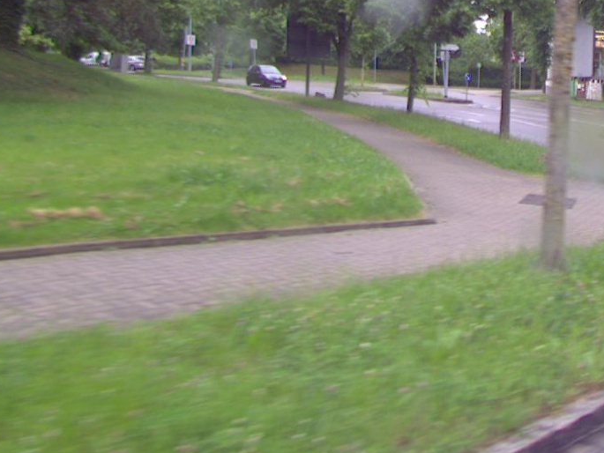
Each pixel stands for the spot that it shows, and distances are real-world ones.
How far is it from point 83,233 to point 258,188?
94.4 inches

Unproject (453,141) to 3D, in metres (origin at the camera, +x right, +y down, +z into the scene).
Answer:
(3.68, -1.95, 20.94)

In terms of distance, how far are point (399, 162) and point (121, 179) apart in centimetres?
695

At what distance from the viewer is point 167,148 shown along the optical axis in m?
12.0

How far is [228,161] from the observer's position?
10936mm

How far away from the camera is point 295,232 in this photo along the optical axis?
28.2ft

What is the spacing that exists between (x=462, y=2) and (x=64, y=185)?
496 inches

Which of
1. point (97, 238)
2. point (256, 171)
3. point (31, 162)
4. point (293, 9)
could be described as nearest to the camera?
point (97, 238)

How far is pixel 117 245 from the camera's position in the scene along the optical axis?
7.50m

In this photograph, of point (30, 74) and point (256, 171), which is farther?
point (30, 74)

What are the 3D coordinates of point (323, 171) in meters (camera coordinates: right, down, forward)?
(0.28, -0.64, 10.77)

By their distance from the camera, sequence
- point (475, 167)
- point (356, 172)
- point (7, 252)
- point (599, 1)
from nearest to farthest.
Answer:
point (7, 252)
point (356, 172)
point (475, 167)
point (599, 1)

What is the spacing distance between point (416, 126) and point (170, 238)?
17.9 metres

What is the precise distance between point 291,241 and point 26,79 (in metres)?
20.2

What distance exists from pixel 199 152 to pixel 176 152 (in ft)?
0.98

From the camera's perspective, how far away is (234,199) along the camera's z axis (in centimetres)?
876

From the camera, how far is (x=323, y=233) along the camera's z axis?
859 centimetres

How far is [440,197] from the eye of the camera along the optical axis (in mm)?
11914

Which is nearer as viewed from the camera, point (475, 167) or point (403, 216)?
point (403, 216)

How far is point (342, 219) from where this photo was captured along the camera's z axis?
921 centimetres

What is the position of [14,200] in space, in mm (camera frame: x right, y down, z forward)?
(-2338, -239, 7945)

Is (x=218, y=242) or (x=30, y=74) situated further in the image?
(x=30, y=74)

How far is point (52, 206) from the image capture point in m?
7.77
